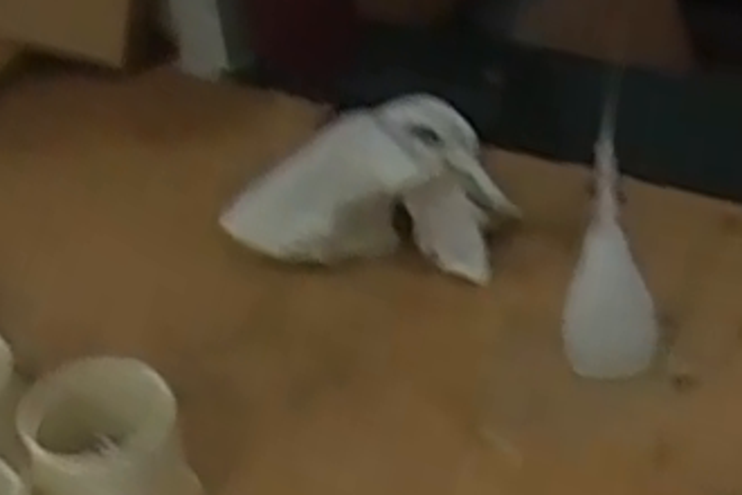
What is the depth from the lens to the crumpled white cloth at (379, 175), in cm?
57.8
